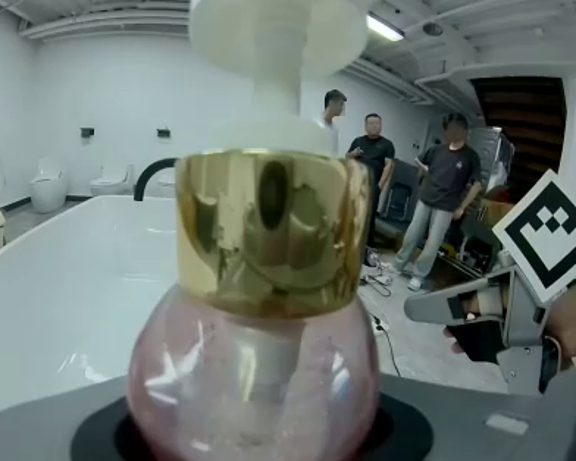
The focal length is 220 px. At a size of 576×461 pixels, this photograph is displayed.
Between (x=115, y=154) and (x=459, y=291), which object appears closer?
(x=459, y=291)

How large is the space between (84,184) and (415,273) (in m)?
4.517

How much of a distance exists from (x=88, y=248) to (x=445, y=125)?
3027 millimetres

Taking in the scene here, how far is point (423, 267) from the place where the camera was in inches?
87.41

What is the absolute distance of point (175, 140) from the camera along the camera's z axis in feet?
9.287

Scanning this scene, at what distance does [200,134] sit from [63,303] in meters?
2.925

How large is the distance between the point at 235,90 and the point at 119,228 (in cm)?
274.9

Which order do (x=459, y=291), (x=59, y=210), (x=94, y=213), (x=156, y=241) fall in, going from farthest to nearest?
1. (x=59, y=210)
2. (x=156, y=241)
3. (x=94, y=213)
4. (x=459, y=291)

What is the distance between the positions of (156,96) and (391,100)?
3853 millimetres

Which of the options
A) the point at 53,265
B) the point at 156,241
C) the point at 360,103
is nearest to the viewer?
the point at 53,265

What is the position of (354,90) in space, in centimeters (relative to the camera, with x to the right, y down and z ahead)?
(115.0, -233.3, 343.3)

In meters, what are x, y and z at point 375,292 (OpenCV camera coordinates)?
(0.791, 0.541, 1.904)

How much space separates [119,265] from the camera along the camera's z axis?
3.420ft

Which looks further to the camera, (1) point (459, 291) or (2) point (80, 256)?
(2) point (80, 256)

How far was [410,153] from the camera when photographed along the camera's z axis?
13.802 feet

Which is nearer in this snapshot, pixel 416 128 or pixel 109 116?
pixel 109 116

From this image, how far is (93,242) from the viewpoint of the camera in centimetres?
84.6

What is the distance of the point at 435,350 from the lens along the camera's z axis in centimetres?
130.3

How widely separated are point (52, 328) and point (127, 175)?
8.517ft

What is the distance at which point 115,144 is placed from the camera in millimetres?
2515

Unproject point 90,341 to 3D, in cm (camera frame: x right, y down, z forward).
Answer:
(-78.6, 43.6, 61.2)

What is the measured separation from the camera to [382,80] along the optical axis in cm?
321.2

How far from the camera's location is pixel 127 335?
28.30 inches
